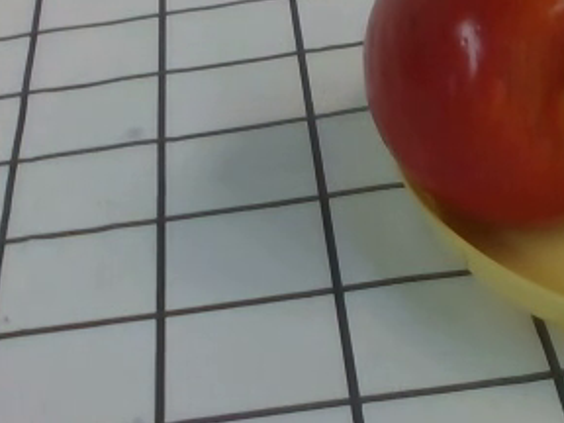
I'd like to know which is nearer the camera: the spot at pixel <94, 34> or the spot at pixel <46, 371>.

The spot at pixel <46, 371>

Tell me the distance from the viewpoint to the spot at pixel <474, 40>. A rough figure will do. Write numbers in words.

Twenty-seven centimetres

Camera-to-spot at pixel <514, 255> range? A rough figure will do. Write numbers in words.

Thirty-two centimetres

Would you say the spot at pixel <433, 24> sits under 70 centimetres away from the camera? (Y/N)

Y

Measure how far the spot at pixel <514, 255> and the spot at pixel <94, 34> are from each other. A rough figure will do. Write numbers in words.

Twenty centimetres

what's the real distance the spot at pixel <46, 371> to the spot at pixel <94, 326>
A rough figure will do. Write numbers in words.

Two centimetres

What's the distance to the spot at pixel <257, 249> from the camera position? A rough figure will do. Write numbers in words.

Thirty-three centimetres

